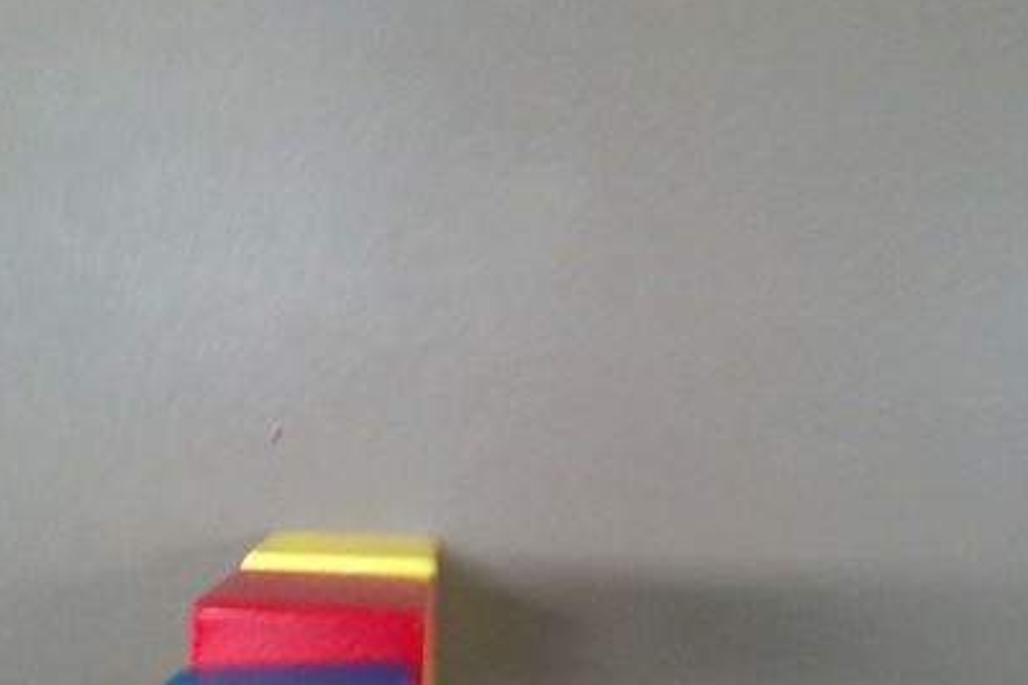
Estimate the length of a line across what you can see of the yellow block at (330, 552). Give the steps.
Physical size ≈ 5.0 cm
Opposite edges: (255, 548), (437, 559)
Apparent size = √((437 − 255)² + (559 − 548)²) = 182 px
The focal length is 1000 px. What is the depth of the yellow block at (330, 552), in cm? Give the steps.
Depth = focal length × physical size ÷ apparent size = 1000 × 5.0 ÷ 182 = 27.5 cm
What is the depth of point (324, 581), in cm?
24.1
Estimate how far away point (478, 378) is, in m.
0.30
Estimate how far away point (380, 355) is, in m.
0.30
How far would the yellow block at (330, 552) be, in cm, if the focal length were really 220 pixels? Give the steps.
Depth = focal length × physical size ÷ apparent size = 220 × 5.0 ÷ 182 = 6.0 cm
